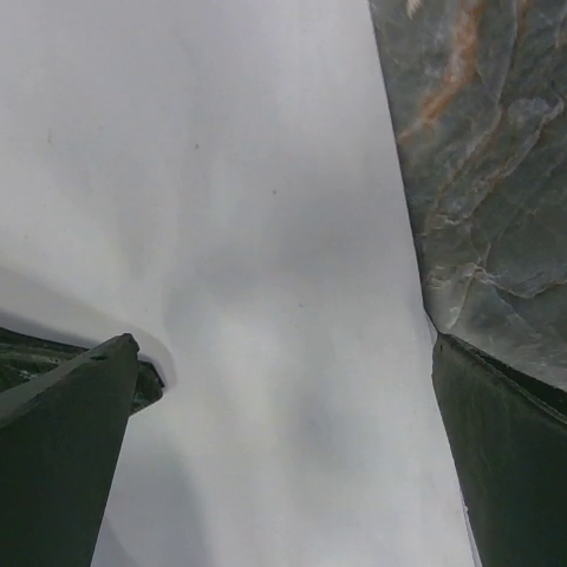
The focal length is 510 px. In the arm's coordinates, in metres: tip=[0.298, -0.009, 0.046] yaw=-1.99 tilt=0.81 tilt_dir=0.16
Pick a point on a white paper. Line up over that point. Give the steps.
White paper: at (99, 165)
Going straight down, the gripper lands at: (322, 320)
Offset right in the picture: about -0.080 m
Offset up in the picture: about 0.051 m
Picture right, in the arm's axes = (cos(yaw), sin(yaw)) = (cos(-1.99), sin(-1.99)) = (-0.407, -0.913)
Picture up, in the arm's axes = (-sin(yaw), cos(yaw)) = (0.913, -0.407)
Move = offset right * picture right + offset up * picture up = -0.080 * (-0.407, -0.913) + 0.051 * (0.913, -0.407) = (0.079, 0.052) m
New position = tip + move = (0.298, -0.009) + (0.079, 0.052) = (0.377, 0.043) m
Distance to move = sqrt(0.079^2 + 0.052^2) = 0.095 m
Lined up before the move (within 0.02 m)? 0.095 >= 0.02, so no
